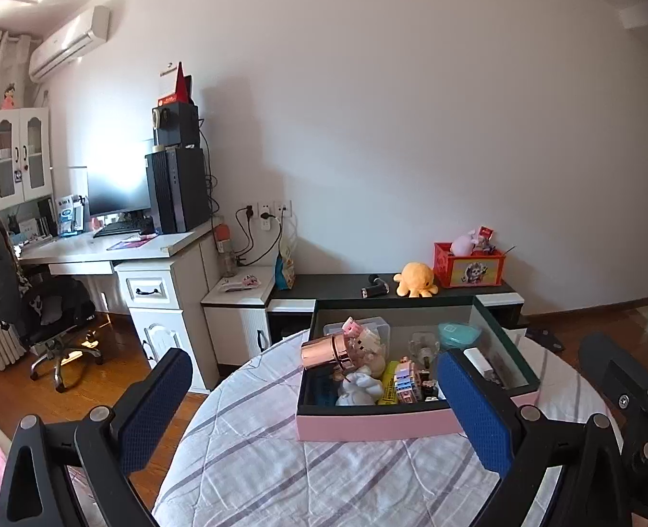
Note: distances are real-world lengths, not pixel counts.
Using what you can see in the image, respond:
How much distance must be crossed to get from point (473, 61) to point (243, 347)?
73.05 inches

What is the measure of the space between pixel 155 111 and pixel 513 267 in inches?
79.56

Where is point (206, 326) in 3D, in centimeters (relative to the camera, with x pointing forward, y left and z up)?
(124.9, 53.1, -28.8)

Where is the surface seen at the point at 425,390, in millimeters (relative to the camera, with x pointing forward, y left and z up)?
(318, -123, -151)

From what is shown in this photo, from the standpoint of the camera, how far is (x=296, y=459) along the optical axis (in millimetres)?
258

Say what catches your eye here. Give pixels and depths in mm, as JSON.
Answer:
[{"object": "striped cloth", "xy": [300, 492], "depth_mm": 218}]

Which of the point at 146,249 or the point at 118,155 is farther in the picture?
the point at 118,155

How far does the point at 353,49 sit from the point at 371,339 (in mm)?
1414

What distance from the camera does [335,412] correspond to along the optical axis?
0.27 meters

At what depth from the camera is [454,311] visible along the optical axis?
473 millimetres

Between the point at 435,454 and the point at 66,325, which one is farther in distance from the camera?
the point at 66,325

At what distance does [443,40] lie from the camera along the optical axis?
1.12 m

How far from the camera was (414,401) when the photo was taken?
11.86 inches

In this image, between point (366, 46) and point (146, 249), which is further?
point (366, 46)

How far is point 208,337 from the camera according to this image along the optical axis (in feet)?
4.11

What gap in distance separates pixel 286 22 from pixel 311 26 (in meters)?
0.13

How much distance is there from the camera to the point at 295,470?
244 millimetres

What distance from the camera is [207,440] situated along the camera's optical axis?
10.76 inches
